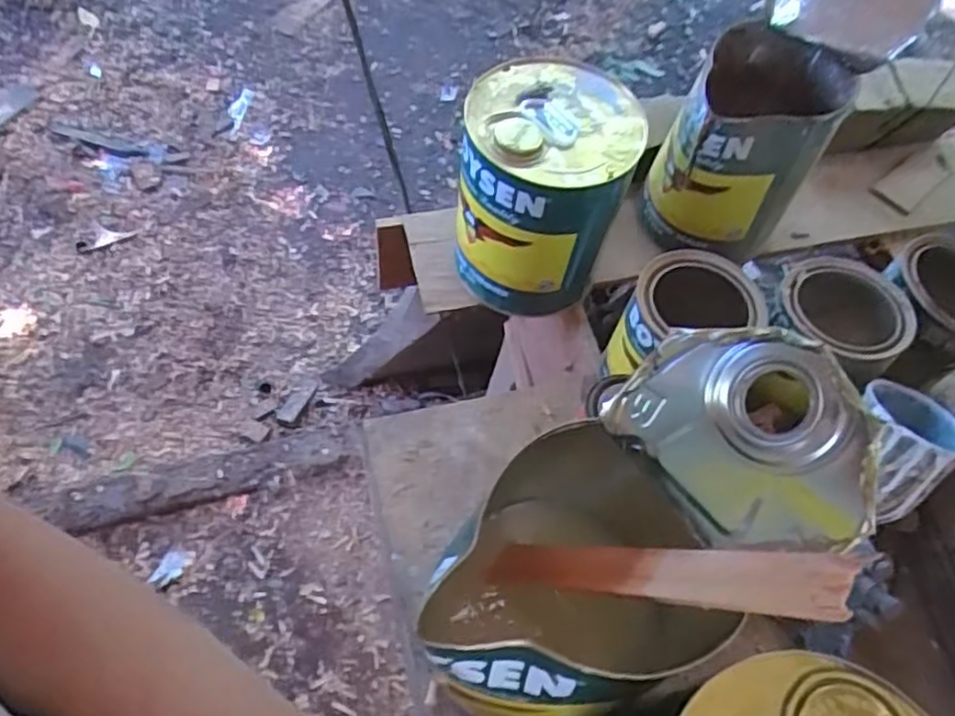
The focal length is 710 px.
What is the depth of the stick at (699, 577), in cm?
41.7
